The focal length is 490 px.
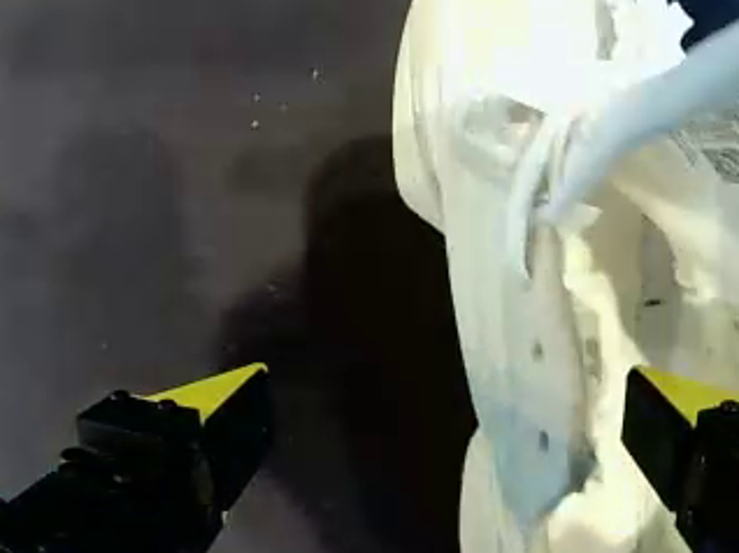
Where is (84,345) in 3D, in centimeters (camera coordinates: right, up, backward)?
(-13.3, -3.7, -20.1)

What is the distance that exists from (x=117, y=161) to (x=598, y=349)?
214 mm

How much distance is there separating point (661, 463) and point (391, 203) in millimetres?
138

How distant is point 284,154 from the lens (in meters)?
0.19

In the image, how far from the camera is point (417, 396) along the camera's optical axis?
19.1 cm

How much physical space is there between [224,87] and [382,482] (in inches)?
6.98

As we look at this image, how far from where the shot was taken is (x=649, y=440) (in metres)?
0.09

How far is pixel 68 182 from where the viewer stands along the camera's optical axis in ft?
0.66

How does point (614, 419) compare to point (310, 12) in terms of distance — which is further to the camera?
point (310, 12)

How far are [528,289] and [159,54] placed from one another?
197 millimetres

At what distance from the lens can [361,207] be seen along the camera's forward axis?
0.19 metres

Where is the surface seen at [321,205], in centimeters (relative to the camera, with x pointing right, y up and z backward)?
(-1.9, 2.7, -19.2)

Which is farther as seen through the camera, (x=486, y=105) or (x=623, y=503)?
(x=623, y=503)

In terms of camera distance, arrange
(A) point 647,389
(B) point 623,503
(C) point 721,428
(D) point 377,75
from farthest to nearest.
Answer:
(D) point 377,75, (B) point 623,503, (A) point 647,389, (C) point 721,428

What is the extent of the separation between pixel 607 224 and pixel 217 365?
0.535 feet

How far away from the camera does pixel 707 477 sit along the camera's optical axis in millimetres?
61

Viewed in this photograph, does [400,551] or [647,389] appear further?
[400,551]

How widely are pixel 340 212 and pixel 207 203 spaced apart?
5.6cm

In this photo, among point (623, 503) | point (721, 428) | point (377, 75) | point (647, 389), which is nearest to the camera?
point (721, 428)

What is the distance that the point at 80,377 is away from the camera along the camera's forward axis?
0.661 feet

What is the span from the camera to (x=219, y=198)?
0.20m

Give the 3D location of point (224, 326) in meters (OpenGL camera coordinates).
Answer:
(-0.060, -0.022, -0.196)

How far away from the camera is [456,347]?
0.621 ft
